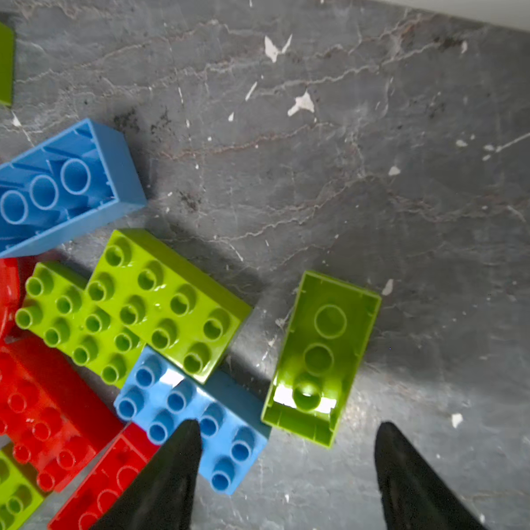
1. in the cam frame, jaws up or down toward the blue brick @ column 221, row 438
Down
2. Teleop check — nudging the hand 6 centimetres forward, would it still be short of the green brick @ column 321, row 358? Write 1 for yes and 0 for no.
0
3. Can you confirm the blue brick @ column 221, row 438 lies to the right of the end effector? Write 1 for yes and 0 for no.
0
4. gripper axis vs the green brick @ column 321, row 358: inside 3 centimetres? Write 1 for yes and 0 for no.
1
